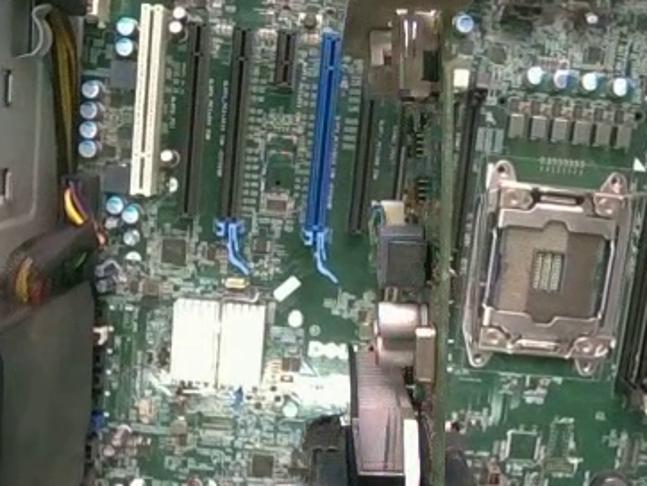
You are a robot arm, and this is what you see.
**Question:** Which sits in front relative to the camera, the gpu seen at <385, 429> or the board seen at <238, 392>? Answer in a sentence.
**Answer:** The gpu is in front.

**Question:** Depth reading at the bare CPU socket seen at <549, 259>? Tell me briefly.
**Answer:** About 34.0 cm.

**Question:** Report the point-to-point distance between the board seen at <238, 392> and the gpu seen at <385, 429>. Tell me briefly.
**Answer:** Best guess: 22.8 cm.

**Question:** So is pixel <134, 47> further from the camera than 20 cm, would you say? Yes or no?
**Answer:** yes

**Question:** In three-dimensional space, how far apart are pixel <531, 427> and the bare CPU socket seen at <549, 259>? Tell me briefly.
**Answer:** Around 8.8 cm, point to point.

